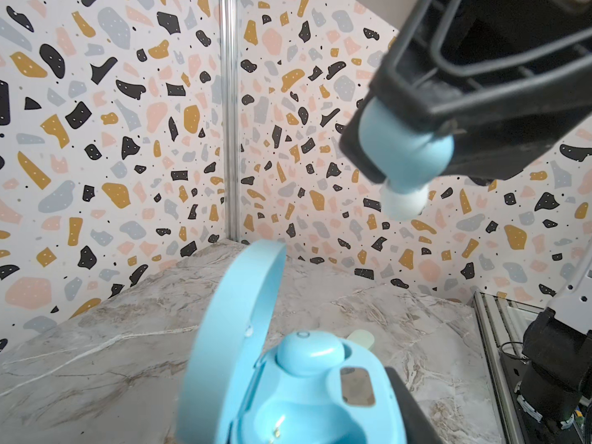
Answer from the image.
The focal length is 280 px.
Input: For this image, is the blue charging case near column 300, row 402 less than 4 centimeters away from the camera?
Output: Nope.
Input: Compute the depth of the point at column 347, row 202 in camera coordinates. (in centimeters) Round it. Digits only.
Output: 76
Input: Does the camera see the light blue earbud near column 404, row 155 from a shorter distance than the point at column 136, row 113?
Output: Yep.
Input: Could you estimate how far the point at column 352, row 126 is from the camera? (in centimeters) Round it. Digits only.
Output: 7
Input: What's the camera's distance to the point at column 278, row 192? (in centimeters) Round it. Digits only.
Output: 85
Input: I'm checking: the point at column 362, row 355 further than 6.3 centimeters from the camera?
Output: Yep.
